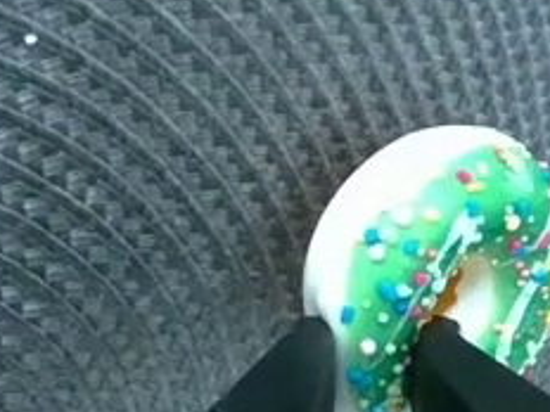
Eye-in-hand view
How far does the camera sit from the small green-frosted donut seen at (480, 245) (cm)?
10.6
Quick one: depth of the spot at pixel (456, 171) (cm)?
10.4
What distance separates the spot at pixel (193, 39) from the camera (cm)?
10.3
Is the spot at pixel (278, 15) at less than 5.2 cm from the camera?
no
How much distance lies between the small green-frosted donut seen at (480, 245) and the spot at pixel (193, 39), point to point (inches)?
1.9
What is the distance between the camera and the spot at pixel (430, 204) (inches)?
4.0
